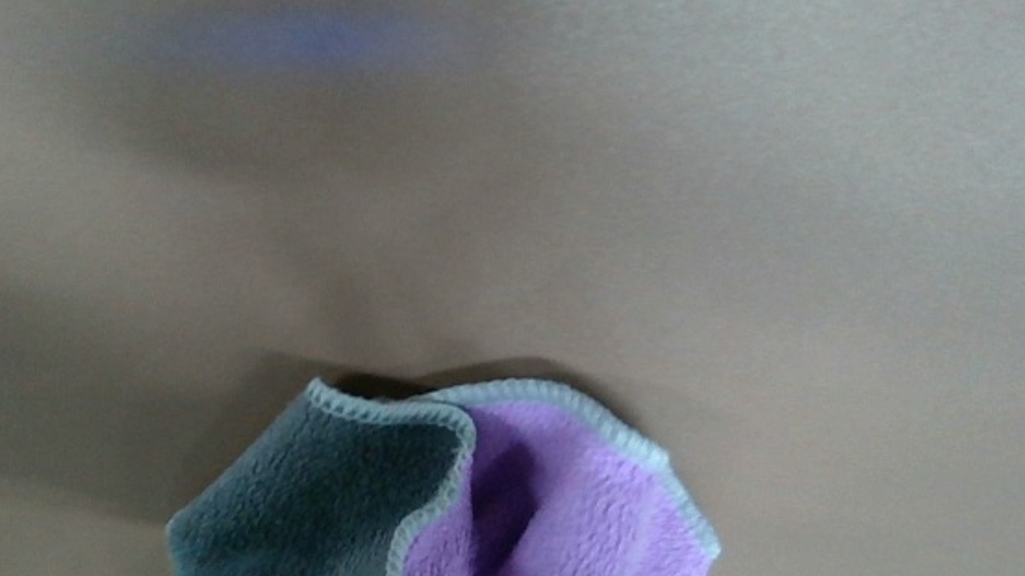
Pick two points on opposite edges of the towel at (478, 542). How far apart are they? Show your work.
Real span ≈ 14.1 cm
Opposite edges: (169, 549), (715, 538)
Span in pixels = sqrt((715 - 169)^2 + (549 - 538)^2) = 546 px
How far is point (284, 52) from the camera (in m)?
0.137
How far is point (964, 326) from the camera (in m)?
0.170
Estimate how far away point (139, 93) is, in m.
0.140
